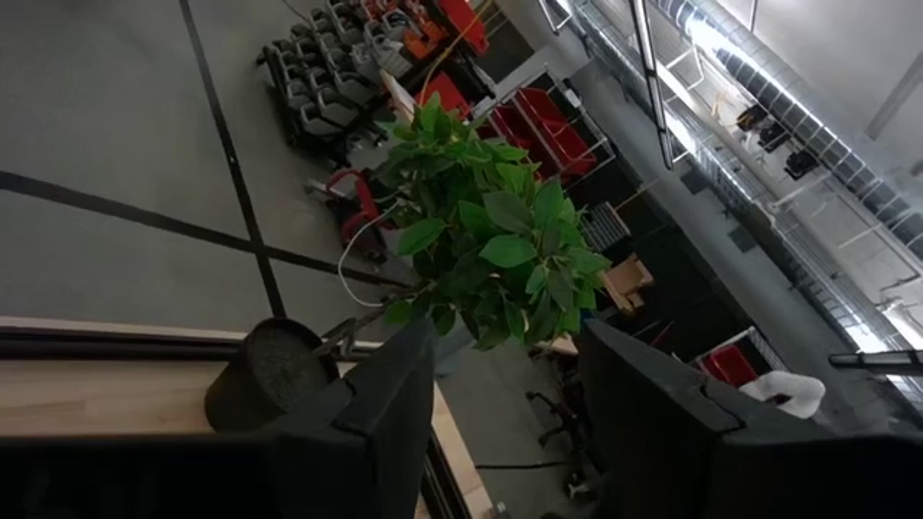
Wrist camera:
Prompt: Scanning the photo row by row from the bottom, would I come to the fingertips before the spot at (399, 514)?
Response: No.

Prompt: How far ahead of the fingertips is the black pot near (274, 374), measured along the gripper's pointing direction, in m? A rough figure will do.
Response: Roughly 0.31 meters.

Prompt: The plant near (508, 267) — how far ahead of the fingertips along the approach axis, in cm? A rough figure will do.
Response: Around 22 centimeters to go.

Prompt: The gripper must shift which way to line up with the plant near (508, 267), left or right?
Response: The answer is right.

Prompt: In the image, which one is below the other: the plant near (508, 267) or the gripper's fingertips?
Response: In the image, the gripper's fingertips are below the plant near (508, 267).

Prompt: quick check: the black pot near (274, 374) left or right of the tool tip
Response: Pretty sure it's left.

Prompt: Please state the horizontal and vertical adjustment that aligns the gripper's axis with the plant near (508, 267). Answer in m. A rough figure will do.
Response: The gripper should go 0.02 meters right and 0.06 meters down.

